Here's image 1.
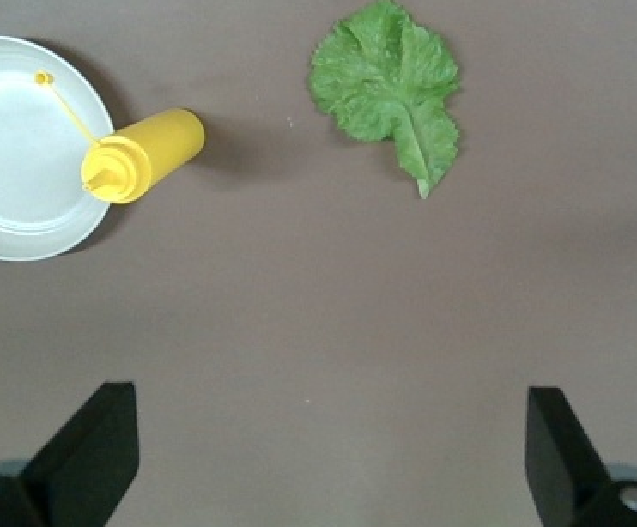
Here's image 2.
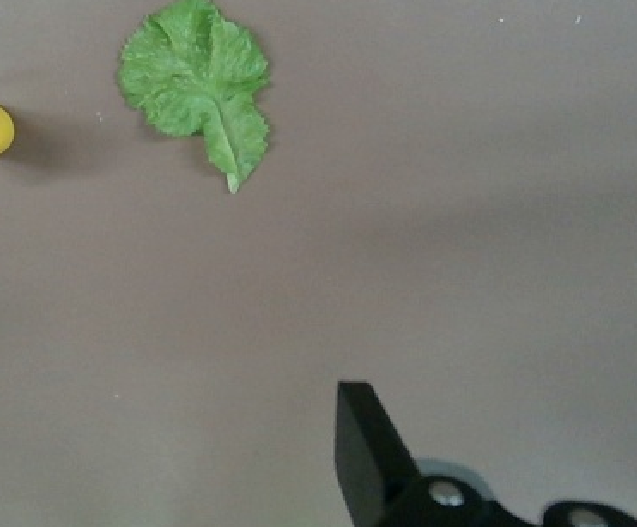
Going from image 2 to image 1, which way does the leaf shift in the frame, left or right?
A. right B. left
A.

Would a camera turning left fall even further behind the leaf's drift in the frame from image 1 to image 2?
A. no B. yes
A.

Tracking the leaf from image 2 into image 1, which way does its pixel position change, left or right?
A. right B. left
A.

